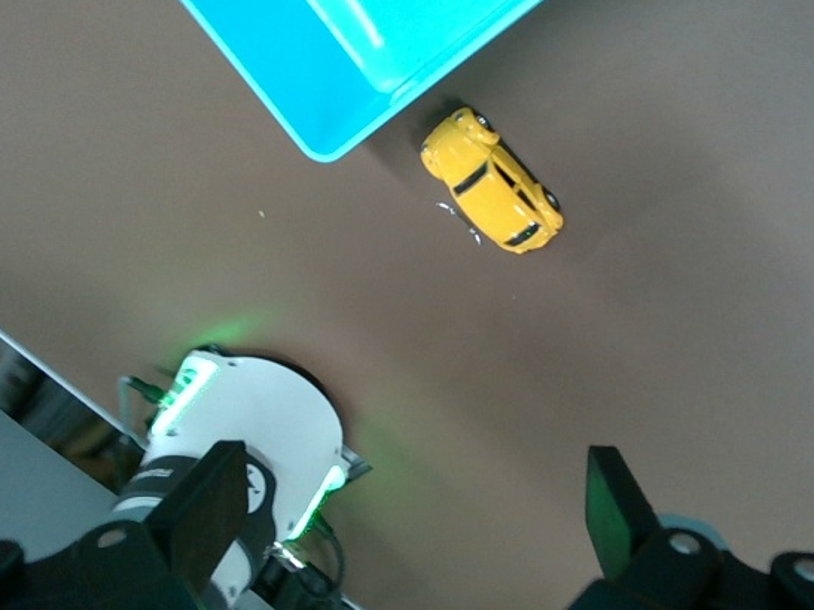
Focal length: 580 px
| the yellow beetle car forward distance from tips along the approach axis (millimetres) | 203 |
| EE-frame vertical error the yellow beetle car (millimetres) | up by 83 |
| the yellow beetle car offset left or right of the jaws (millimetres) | right by 39 |
